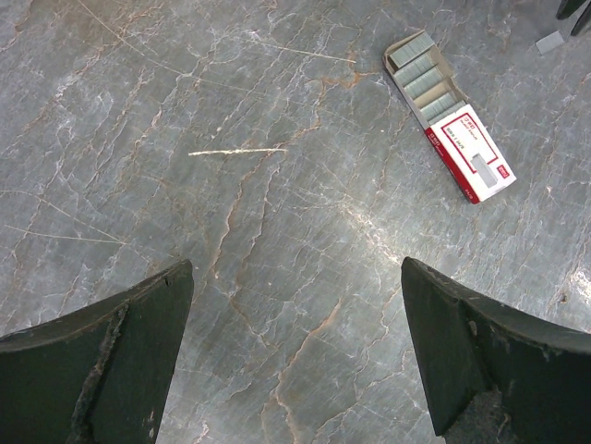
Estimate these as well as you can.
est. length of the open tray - 5.4 in
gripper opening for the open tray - 1.7 in
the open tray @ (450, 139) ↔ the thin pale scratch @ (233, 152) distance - 6.4 in
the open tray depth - 10.7 in
